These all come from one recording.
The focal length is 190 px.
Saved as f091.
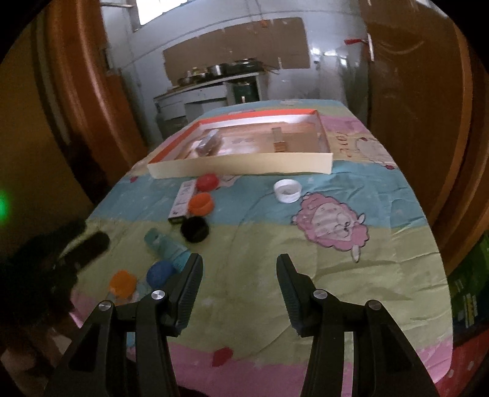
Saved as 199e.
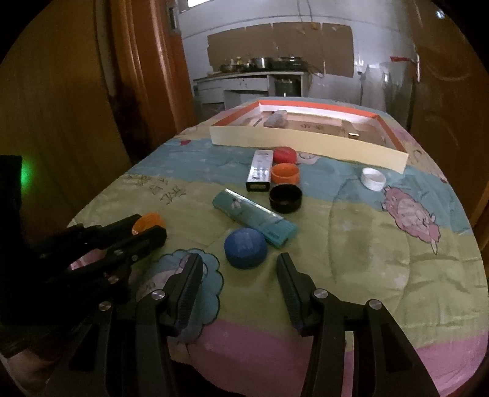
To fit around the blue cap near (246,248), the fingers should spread 3.0 cm.
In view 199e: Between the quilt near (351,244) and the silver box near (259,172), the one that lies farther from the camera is the silver box.
